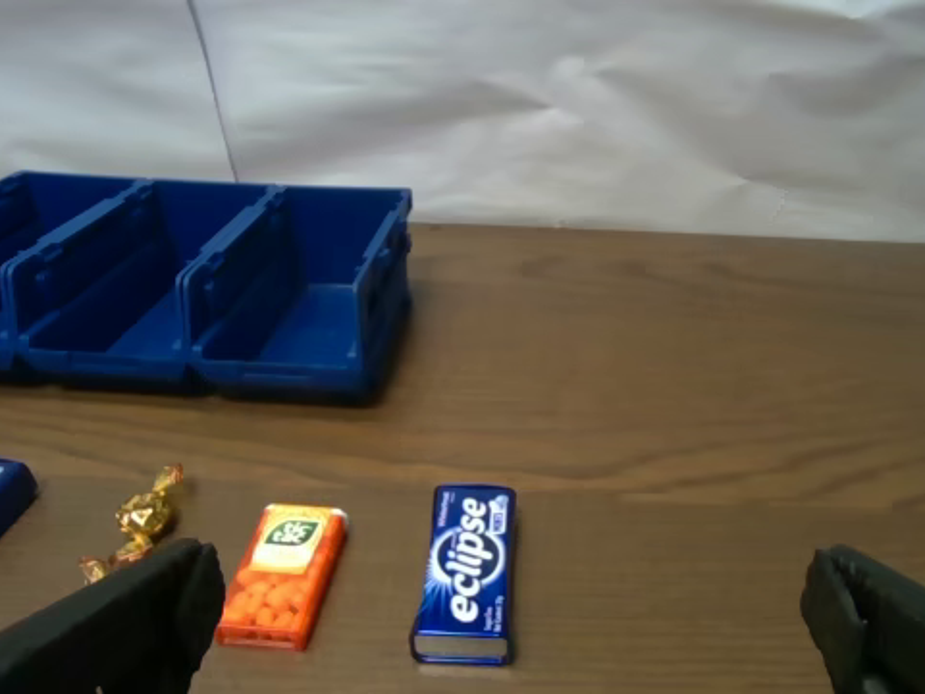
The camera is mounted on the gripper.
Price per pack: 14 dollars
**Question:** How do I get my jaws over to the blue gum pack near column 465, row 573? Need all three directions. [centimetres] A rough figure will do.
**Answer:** 2 centimetres to the left; 13 centimetres down; 11 centimetres forward

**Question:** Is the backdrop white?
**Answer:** Yes, the backdrop is a wrinkled white sheet.

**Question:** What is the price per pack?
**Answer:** 14 dollars

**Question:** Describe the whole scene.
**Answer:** A brown wood-grain table holds a row of candy and mints, including a gold-wrapped sweet, an orange Tic Tac box and a blue Eclipse tin. Behind them on the left are joined blue plastic bins that look empty, with a wrinkled white sheet as the backdrop. Dark gripper fingers show at the lower left and right edges.

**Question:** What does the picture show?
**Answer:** It shows a gripper's view of a wooden table with small candy and mint packs in front of blue plastic bins.

